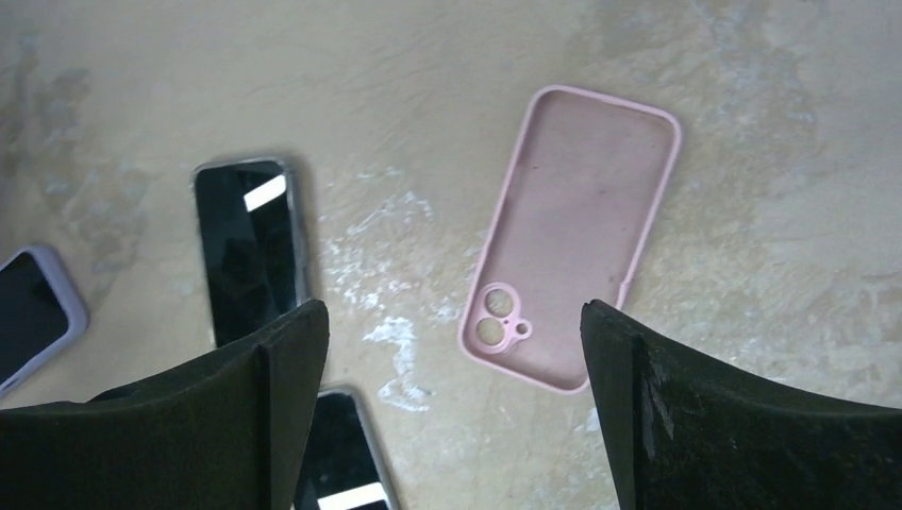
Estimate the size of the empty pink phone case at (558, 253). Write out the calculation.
Actual span ≈ 15.7 cm
Edge pixels: (514, 376), (615, 96)
Apparent span = √((615 - 514)² + (376 - 96)²) = 298 px
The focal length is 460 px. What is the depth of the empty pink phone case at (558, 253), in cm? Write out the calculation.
Distance from the camera = focal length · actual span / apparent span = 460 · 15.7 / 298 = 24.2 cm
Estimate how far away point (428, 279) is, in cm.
26.8
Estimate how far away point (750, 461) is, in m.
0.064
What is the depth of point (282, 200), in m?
0.275
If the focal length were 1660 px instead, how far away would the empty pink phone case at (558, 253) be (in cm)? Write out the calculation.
Distance from the camera = focal length · actual span / apparent span = 1660 · 15.7 / 298 = 87.5 cm
